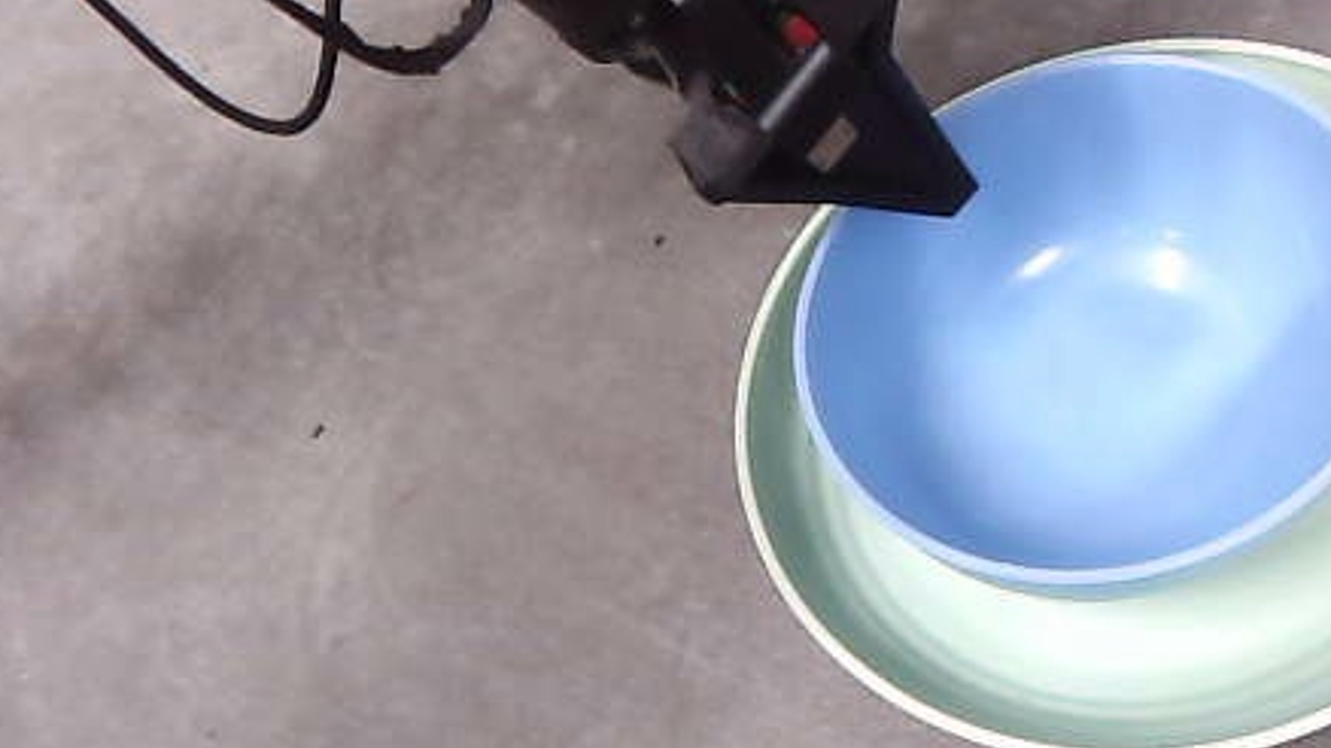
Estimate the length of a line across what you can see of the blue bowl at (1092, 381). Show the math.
Actual span ~ 13.4 cm
Edge pixels: (899, 528), (1324, 115)
Span in pixels = sqrt((1324 - 899)**2 + (528 - 115)**2) = 593 px
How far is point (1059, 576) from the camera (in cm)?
30.6
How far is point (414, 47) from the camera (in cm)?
48.5
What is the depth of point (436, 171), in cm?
45.9
